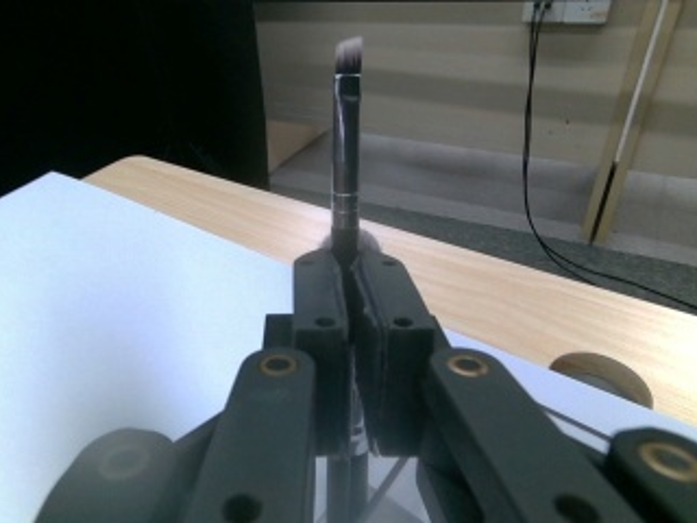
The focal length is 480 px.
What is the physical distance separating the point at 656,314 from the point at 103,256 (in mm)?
388

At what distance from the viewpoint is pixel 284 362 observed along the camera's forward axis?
0.071 m

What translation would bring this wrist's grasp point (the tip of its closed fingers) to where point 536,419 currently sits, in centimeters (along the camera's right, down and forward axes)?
(2.5, 1.3, -5.2)

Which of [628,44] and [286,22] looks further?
[286,22]

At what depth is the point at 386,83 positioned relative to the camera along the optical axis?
1411 millimetres

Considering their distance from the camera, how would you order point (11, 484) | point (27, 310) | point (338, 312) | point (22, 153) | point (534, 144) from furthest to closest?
point (534, 144) → point (22, 153) → point (27, 310) → point (11, 484) → point (338, 312)

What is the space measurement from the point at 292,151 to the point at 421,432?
1950mm

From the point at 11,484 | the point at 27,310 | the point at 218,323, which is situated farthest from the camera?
the point at 27,310

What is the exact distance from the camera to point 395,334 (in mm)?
76

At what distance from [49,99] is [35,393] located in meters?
1.056

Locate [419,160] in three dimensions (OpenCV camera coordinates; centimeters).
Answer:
(24.8, -36.3, 172.8)

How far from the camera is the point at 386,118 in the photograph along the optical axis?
147.8 cm

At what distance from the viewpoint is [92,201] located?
433 millimetres

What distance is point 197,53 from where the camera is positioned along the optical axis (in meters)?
1.222

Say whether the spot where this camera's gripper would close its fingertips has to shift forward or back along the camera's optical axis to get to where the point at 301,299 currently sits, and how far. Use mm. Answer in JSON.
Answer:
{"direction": "back", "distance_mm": 26}

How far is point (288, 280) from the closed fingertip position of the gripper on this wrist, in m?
0.214

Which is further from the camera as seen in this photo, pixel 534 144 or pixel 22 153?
pixel 534 144

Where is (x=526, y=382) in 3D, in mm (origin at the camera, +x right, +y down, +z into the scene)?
(88, 61, 246)

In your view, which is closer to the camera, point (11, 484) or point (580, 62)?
point (11, 484)

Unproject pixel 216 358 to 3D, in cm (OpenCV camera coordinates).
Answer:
(-7.7, 5.7, 27.0)

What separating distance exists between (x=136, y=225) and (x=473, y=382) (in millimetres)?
386

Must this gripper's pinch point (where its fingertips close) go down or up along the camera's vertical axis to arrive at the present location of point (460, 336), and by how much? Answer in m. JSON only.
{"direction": "down", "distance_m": 0.036}

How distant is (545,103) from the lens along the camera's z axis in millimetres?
1227

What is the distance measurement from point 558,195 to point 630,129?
0.342 m

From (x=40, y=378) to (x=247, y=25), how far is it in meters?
1.087

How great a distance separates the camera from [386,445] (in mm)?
82

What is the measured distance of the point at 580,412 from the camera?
0.233 m
